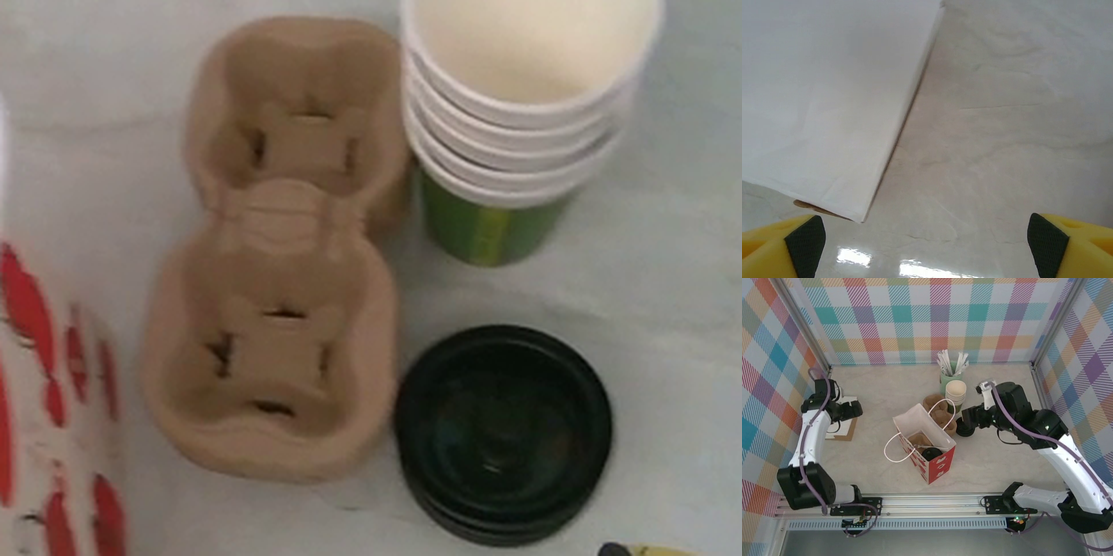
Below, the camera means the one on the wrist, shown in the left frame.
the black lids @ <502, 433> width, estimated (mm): 88
